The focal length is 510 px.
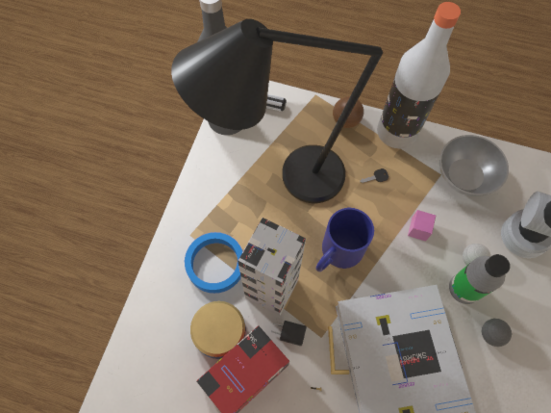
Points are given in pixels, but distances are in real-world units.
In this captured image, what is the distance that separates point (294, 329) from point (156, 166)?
3.762 feet

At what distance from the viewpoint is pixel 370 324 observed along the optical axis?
785mm

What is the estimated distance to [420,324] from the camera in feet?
2.579

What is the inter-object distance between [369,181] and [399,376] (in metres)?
0.338

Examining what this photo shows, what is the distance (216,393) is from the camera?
718 millimetres

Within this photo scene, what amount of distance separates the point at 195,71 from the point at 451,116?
1516mm

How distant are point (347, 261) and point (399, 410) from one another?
0.754ft

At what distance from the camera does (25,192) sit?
1.754 m

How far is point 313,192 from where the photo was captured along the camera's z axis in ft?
2.924

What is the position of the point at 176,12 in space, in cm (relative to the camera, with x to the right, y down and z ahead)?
(-40.0, -78.0, 206.8)

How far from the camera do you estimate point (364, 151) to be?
94.3 cm

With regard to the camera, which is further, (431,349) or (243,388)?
(431,349)

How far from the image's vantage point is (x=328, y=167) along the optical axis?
2.984 ft

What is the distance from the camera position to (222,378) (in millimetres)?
726

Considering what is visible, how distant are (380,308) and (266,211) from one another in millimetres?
253

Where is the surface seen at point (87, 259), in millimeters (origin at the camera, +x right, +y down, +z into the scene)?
(-615, 173, 1662)

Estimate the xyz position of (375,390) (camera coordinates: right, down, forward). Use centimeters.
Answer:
(14.6, 26.8, 74.9)

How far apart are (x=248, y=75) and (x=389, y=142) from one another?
1.472 ft

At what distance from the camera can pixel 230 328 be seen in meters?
0.782

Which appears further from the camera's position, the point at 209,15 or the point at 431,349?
the point at 431,349
